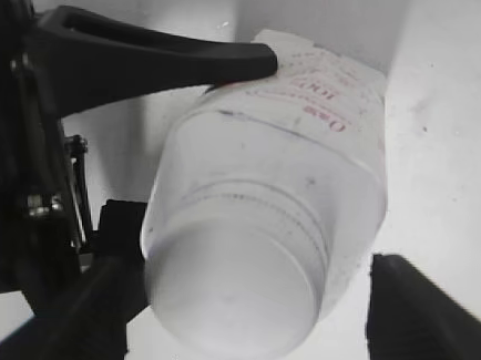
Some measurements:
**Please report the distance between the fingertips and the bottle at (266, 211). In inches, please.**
~0.8 inches

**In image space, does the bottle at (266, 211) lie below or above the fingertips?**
above

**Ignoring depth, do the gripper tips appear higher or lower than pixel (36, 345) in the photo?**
higher

